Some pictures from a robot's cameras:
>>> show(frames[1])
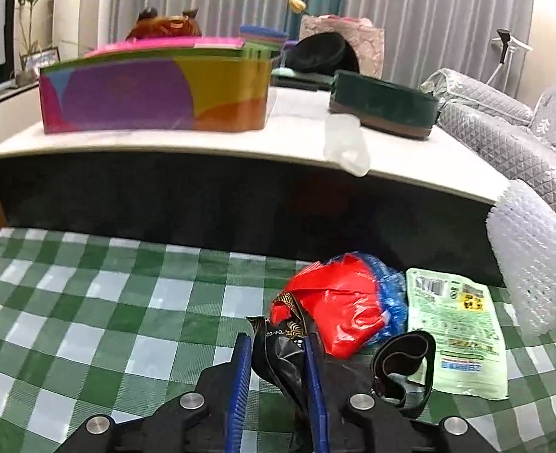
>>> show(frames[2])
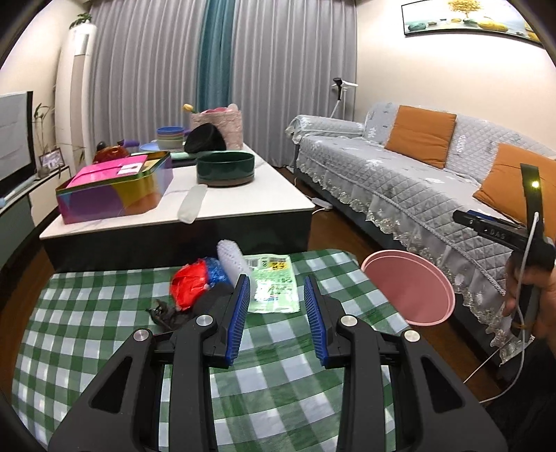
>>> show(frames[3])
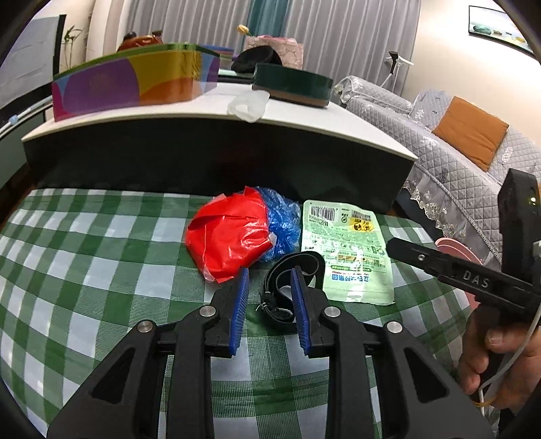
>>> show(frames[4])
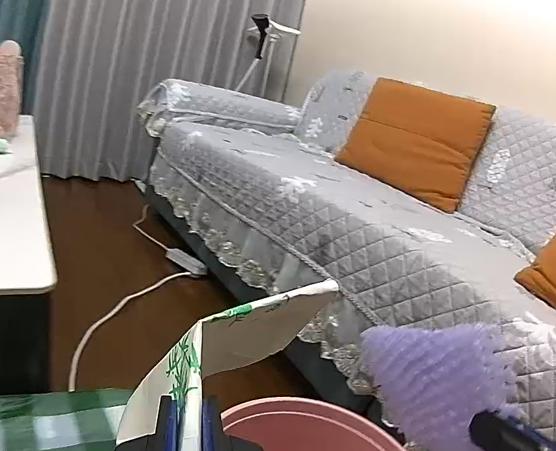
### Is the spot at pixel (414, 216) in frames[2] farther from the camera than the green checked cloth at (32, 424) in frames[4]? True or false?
True

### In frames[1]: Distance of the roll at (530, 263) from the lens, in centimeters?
13.8 cm

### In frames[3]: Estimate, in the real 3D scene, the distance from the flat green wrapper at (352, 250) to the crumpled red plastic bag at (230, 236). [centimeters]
12.1 cm

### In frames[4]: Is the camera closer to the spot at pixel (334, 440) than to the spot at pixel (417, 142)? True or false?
True

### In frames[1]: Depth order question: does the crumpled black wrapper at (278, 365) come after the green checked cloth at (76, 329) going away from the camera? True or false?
False

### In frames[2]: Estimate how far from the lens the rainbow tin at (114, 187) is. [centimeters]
29.0 cm

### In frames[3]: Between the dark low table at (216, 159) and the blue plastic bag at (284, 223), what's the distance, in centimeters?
9.4 cm

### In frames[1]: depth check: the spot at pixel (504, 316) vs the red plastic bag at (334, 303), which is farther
The spot at pixel (504, 316)

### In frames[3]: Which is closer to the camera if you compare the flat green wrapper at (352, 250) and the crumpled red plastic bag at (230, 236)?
The crumpled red plastic bag

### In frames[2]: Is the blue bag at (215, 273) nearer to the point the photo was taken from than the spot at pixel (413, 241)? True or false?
True

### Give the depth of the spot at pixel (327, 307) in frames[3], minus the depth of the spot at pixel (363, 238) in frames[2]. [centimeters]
-101.1 cm

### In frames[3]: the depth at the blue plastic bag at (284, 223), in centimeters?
18.7 cm

